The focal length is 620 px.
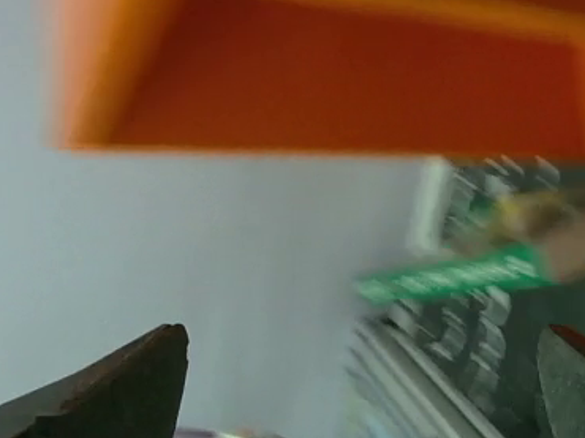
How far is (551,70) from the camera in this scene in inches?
15.74

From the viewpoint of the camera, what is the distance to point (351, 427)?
779 mm

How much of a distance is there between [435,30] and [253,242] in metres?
0.33

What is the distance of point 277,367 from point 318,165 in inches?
9.88

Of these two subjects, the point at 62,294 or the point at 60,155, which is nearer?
the point at 60,155

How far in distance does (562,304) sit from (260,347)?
1.145ft

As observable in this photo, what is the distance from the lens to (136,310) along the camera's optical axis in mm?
613

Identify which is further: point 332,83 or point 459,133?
point 459,133

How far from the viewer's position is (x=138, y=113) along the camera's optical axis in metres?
0.29

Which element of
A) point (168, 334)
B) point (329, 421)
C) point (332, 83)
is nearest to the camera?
point (168, 334)

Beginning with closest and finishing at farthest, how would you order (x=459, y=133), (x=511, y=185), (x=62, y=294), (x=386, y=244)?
(x=459, y=133) → (x=511, y=185) → (x=62, y=294) → (x=386, y=244)

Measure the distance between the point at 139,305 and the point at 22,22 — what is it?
26.6cm

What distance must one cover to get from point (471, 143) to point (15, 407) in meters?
0.32

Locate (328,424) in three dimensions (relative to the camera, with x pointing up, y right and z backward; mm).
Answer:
(-267, 46, -789)

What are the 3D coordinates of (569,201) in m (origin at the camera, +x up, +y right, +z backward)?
(0.013, 0.197, -0.421)

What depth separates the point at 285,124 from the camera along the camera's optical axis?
0.32 m

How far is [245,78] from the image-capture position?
0.31 meters

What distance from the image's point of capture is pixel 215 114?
0.30 m

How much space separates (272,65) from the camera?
31.3 cm

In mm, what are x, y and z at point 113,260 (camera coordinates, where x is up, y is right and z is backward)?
(-38, -160, -579)

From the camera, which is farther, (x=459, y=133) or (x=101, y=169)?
(x=101, y=169)

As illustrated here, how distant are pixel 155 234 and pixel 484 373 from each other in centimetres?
32.6

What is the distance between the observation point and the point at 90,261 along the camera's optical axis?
0.57 m
